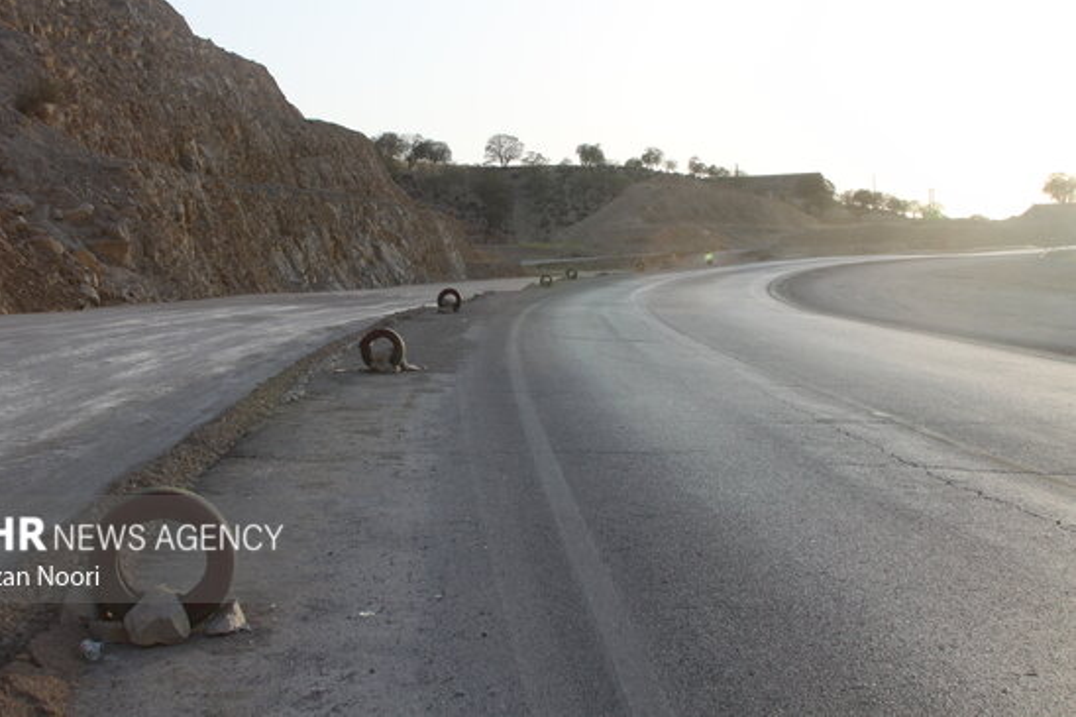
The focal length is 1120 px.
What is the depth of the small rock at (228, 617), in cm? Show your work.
Opposite edges: (200, 629), (246, 615)
Actual size ≈ 21.5 cm
Apparent size = √((246 − 200)² + (629 − 615)²) = 48 px
Distance from the camera = focal length × actual size ÷ apparent size = 1120 × 21.5 ÷ 48 = 501.7 cm
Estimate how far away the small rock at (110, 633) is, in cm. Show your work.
Opposite edges: (87, 630), (127, 632)
Actual size ≈ 17.8 cm
Apparent size = √((127 − 87)² + (632 − 630)²) = 40 px
Distance from the camera = focal length × actual size ÷ apparent size = 1120 × 17.8 ÷ 40 = 498.4 cm
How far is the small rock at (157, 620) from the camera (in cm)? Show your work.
Opposite edges: (123, 621), (190, 621)
Actual size ≈ 29.6 cm
Apparent size = 190 − 123 = 67 px
Distance from the camera = focal length × actual size ÷ apparent size = 1120 × 29.6 ÷ 67 = 494.8 cm
